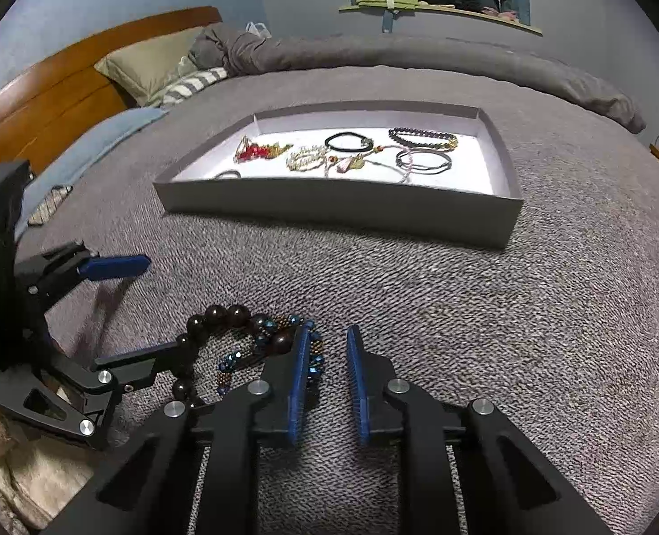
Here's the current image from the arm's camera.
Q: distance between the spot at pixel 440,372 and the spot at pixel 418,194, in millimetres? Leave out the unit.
88

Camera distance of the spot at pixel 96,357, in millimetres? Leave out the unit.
152

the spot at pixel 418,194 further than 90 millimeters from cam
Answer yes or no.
Yes

